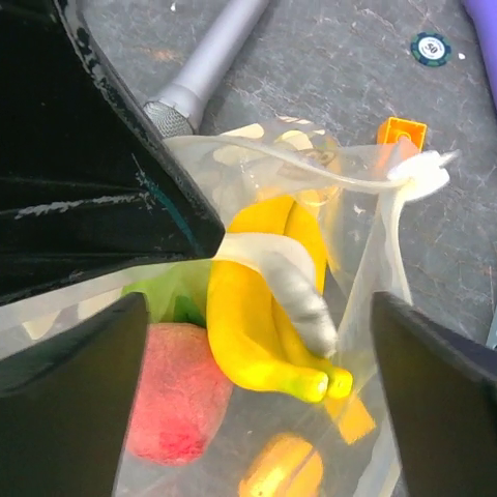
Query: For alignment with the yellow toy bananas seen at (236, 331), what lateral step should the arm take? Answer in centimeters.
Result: Left: 1.1 cm.
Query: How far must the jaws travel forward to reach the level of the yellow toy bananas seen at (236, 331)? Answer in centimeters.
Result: 2.1 cm.
